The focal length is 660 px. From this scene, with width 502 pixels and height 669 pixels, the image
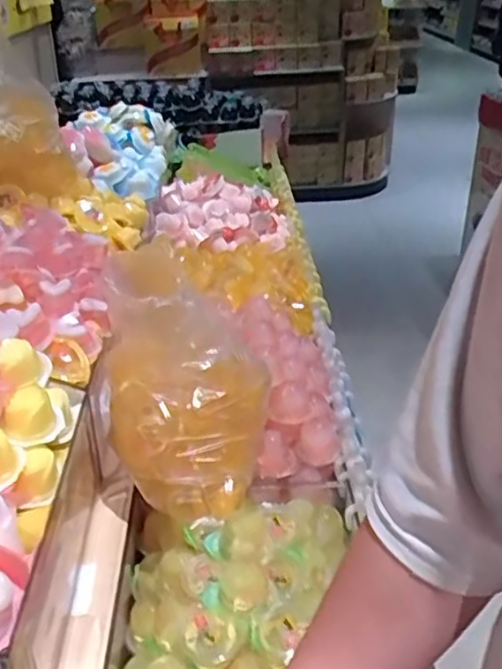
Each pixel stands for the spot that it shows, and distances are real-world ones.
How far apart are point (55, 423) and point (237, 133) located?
1.40m

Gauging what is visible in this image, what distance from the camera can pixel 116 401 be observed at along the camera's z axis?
694 millimetres

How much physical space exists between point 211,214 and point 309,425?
673mm

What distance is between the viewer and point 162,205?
1.37 meters

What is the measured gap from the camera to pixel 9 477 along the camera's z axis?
0.56 meters

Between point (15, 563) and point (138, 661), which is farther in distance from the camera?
point (138, 661)

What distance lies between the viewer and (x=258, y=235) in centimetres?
138.3

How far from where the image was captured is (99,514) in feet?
2.42

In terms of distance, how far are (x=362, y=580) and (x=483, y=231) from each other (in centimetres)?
22.8

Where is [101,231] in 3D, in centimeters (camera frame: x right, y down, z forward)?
(-24.5, -16.9, 106.5)

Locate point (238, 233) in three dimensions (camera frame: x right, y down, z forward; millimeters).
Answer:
(-26, -209, 1348)

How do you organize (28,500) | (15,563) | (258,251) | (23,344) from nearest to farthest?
1. (15,563)
2. (28,500)
3. (23,344)
4. (258,251)

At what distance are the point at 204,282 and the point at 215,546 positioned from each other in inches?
21.65

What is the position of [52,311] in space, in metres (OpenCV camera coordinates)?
(-0.237, -0.028, 0.778)

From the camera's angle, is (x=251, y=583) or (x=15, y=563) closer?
(x=15, y=563)

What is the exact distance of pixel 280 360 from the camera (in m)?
0.87

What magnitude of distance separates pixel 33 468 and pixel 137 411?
0.13 meters

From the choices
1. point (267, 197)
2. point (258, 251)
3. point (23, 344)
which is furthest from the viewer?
point (267, 197)

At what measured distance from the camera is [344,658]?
0.41m

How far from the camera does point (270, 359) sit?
848 mm

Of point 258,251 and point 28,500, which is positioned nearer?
point 28,500

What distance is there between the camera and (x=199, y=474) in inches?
26.40

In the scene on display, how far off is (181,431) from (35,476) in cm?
14.9
